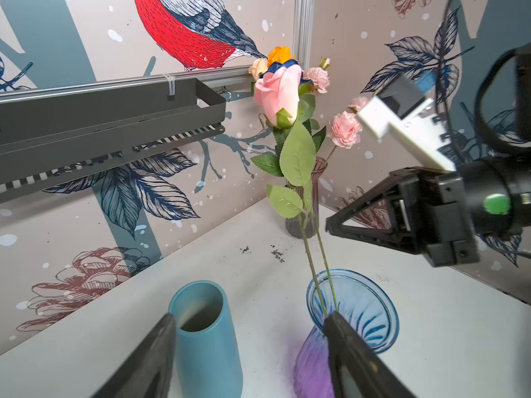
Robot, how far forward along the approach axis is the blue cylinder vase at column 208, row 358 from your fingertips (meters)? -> 0.093 m
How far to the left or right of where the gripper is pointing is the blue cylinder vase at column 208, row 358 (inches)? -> Left 1.9 in
